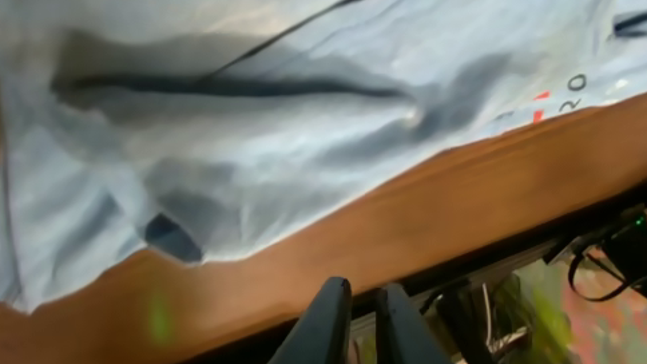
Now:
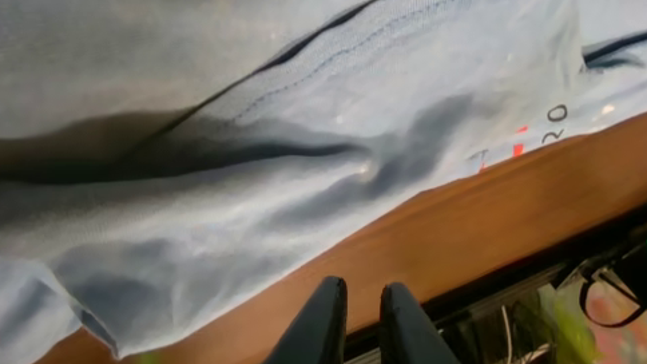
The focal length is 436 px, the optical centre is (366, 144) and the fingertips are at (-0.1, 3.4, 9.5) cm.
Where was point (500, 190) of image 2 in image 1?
[510, 159]
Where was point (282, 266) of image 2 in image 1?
[331, 202]
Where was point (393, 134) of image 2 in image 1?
[438, 85]
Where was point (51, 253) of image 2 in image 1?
[147, 160]
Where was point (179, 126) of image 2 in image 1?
[262, 51]
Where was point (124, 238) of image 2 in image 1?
[203, 157]
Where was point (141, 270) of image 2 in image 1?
[214, 189]
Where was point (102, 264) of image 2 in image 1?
[183, 178]
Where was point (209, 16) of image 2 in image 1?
out of view
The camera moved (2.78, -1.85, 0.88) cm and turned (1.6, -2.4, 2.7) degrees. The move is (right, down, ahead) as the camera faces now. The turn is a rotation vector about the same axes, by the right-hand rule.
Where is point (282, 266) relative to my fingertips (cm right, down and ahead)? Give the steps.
Same point in image 1: (331, 202)
Lens distortion: small
With the camera's turn undone = (331, 202) rotated by (-1.6, 2.4, -2.7) degrees = (352, 215)
Parallax in x = 352 - 282 = 70 px
Pixels from centre = 352 - 366 = -14 px
Depth = (focal length · move right - pixels from centre · move ahead) / parallax = (436 · 2.78 - (-14) · 0.88) / 70 = (1212.08 - (-12.32)) / 70 = 1224.4 / 70 = 17.5 cm
Right of the camera = (x - centre x) · depth / focal length = (282 - 366) · 17.5 / 436 = -3.4 cm
Down from the camera = (y - centre y) · depth / focal length = (266 - 144) · 17.5 / 436 = 4.9 cm
Offset = (right, down, depth) - fingertips = (-3.4, 4.9, 17.5) - (-0.1, 3.4, 9.5) = (-3.3, 1.5, 8.0) cm
If I closed now, would that point be between the fingertips? no
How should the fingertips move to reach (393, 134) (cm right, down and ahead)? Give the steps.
Same point in image 1: (438, 85)
Lens distortion: small
With the camera's turn undone = (438, 85) rotated by (-1.6, 2.4, -2.7) degrees = (454, 93)
Parallax in x = 454 - 393 = 61 px
Pixels from centre = 454 - 366 = 88 px
Depth = (focal length · move right - pixels from centre · move ahead) / parallax = (436 · 2.78 - 88 · 0.88) / 61 = (1212.08 - 77.44) / 61 = 1134.64 / 61 = 18.6 cm
Right of the camera = (x - centre x) · depth / focal length = (393 - 366) · 18.6 / 436 = 1.2 cm
Down from the camera = (y - centre y) · depth / focal length = (134 - 144) · 18.6 / 436 = -0.4 cm
Offset = (right, down, depth) - fingertips = (1.2, -0.4, 18.6) - (-0.1, 3.4, 9.5) = (1.3, -3.8, 9.1) cm
If I closed now, would that point be between the fingertips? no
